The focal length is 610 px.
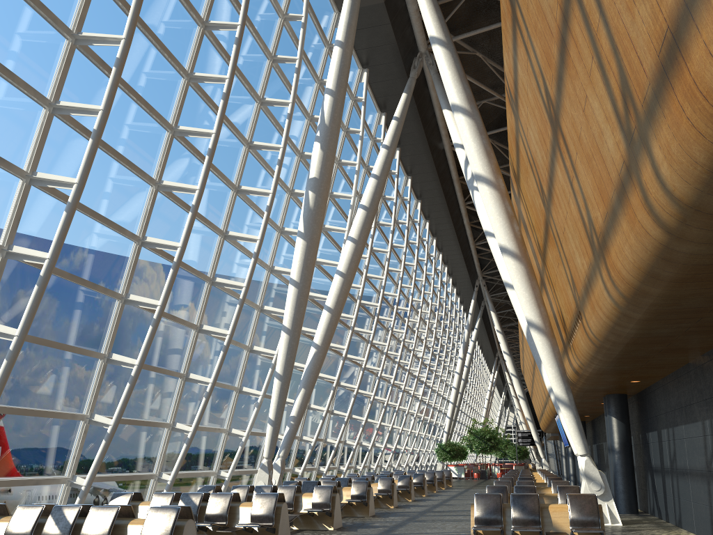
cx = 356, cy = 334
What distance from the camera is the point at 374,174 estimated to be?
18623 mm

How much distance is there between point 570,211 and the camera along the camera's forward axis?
8.16 metres

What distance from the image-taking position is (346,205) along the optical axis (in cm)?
2143

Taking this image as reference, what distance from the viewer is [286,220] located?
676 inches

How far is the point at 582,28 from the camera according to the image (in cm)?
520

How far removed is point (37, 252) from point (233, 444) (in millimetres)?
9159

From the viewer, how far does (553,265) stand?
37.2 ft

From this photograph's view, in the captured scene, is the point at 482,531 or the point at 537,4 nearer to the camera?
the point at 537,4

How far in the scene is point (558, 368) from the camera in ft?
43.3

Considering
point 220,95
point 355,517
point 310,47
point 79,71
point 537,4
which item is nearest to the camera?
point 537,4

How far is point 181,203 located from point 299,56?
16.2 ft

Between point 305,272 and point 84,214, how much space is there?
5.59 metres

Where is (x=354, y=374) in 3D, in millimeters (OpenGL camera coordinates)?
(-103, -1707, -26053)

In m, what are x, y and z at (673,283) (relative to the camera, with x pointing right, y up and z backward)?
(3.13, 0.50, -6.05)

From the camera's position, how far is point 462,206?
3252 cm

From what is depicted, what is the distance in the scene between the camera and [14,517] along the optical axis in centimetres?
762

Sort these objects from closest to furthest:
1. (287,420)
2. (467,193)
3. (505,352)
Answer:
1. (287,420)
2. (467,193)
3. (505,352)

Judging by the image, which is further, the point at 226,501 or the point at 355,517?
the point at 355,517

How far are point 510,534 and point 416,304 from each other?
86.5 ft

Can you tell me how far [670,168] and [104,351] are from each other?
969cm

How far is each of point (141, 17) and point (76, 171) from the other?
118 inches

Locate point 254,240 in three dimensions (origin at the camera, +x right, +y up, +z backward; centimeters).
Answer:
(-230, 211, -1385)

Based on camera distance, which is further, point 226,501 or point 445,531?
point 445,531
